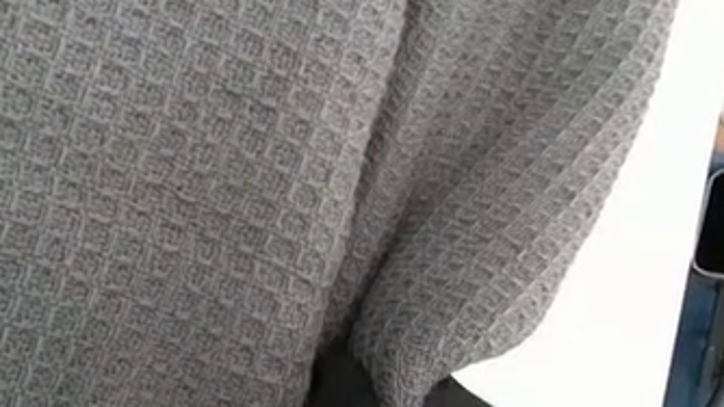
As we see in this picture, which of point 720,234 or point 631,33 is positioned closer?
point 631,33

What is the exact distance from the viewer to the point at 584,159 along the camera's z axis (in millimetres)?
112

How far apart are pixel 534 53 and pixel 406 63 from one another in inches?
0.90

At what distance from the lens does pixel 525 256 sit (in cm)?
10.5

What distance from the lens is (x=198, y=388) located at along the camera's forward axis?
96 millimetres

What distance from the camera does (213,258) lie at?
9.7cm

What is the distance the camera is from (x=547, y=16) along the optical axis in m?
0.121

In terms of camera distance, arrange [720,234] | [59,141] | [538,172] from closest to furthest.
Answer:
1. [59,141]
2. [538,172]
3. [720,234]

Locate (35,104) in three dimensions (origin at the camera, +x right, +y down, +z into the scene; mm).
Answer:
(-40, -12, 84)

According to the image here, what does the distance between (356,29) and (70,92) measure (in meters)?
0.041

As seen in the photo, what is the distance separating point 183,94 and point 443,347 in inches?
1.95

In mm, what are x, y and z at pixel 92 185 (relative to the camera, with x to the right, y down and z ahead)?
(-35, -2, 88)

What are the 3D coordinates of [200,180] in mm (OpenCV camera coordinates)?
(-22, -3, 96)

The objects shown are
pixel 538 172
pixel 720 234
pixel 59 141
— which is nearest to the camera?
pixel 59 141

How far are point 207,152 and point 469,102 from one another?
0.146 feet

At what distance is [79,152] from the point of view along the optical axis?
3.43 inches

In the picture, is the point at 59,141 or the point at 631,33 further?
the point at 631,33

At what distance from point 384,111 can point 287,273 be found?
0.030m

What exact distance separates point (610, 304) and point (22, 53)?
159 mm

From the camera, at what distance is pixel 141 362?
0.305 feet

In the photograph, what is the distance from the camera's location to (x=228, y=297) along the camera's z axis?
98 mm

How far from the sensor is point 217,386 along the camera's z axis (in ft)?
0.319
